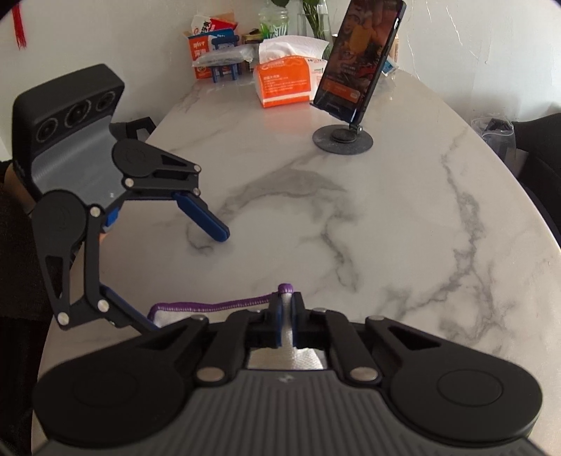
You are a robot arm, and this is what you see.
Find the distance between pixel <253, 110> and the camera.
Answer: 423 mm
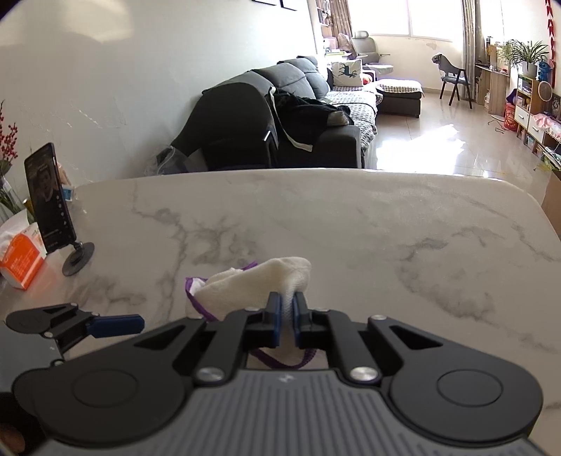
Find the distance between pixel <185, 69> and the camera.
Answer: 1080 mm
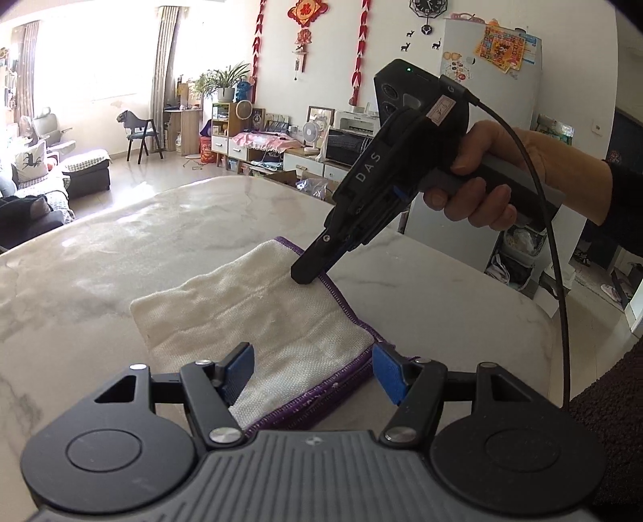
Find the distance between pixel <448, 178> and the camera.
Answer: 177 mm
